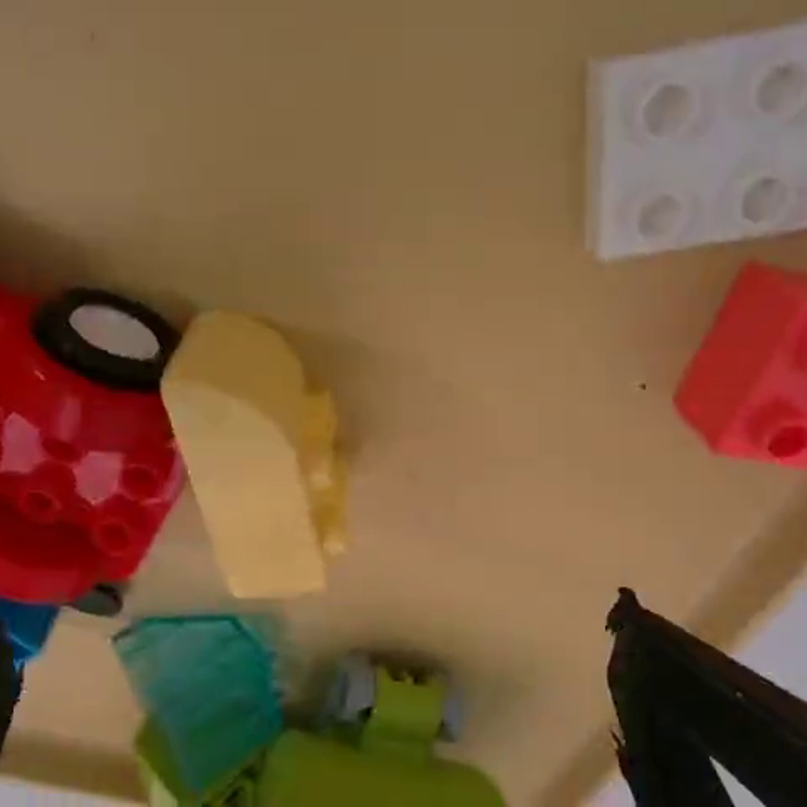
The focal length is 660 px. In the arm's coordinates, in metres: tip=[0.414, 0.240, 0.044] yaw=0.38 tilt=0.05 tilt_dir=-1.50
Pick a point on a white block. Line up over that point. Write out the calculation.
White block: pixel (715, 135)
Going straight down, the gripper lands at: (315, 521)
Offset right in the picture ≈ 0.066 m
Offset up in the picture ≈ 0.064 m
Picture right, in the arm's axes = (cos(yaw), sin(yaw)) = (cos(0.38), sin(0.38)) = (0.929, 0.371)
Picture up, in the arm's axes = (-sin(yaw), cos(yaw)) = (-0.371, 0.929)
Move = offset right × picture right + offset up × picture up = 0.066 × (0.929, 0.371) + 0.064 × (-0.371, 0.929) = (0.038, 0.084) m
Target = tip + move = (0.414, 0.240) + (0.038, 0.084) = (0.452, 0.324) m
Distance to move = √(0.038² + 0.084²) = 0.092 m
Lined up before moving (within 0.02 m)? 0.092 ≥ 0.02, so no
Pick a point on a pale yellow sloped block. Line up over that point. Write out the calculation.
Pale yellow sloped block: pixel (246, 463)
Going straight down, the gripper lands at: (315, 521)
Offset right in the picture ≈ -0.012 m
Offset up in the picture ≈ 0.012 m
Picture right, in the arm's axes = (cos(yaw), sin(yaw)) = (cos(0.38), sin(0.38)) = (0.929, 0.371)
Picture up, in the arm's axes = (-sin(yaw), cos(yaw)) = (-0.371, 0.929)
Move = offset right × picture right + offset up × picture up = -0.012 × (0.929, 0.371) + 0.012 × (-0.371, 0.929) = (-0.016, 0.007) m
Target = tip + move = (0.414, 0.240) + (-0.016, 0.007) = (0.398, 0.247) m
Distance to move = √((-0.016)² + 0.007²) = 0.017 m
Lined up before moving (within 0.02 m)? 0.017 < 0.02, so yes
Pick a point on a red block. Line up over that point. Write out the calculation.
Red block: pixel (769, 369)
Going straight down, the gripper lands at: (315, 521)
Offset right in the picture ≈ 0.080 m
Offset up in the picture ≈ 0.026 m
Picture right, in the arm's axes = (cos(yaw), sin(yaw)) = (cos(0.38), sin(0.38)) = (0.929, 0.371)
Picture up, in the arm's axes = (-sin(yaw), cos(yaw)) = (-0.371, 0.929)
Move = offset right × picture right + offset up × picture up = 0.080 × (0.929, 0.371) + 0.026 × (-0.371, 0.929) = (0.065, 0.054) m
Target = tip + move = (0.414, 0.240) + (0.065, 0.054) = (0.479, 0.294) m
Distance to move = √(0.065² + 0.054²) = 0.085 m
Lined up before moving (within 0.02 m)? 0.085 ≥ 0.02, so no
